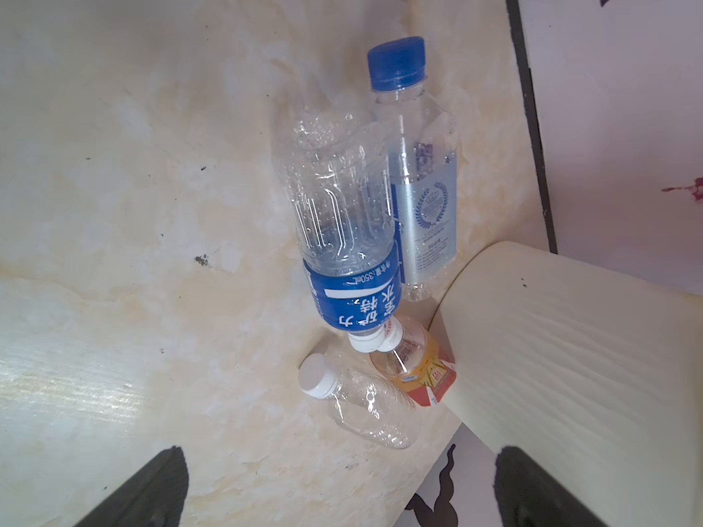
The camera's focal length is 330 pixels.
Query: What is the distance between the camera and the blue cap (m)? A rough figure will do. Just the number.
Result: 0.18
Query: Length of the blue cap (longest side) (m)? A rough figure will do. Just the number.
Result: 0.03
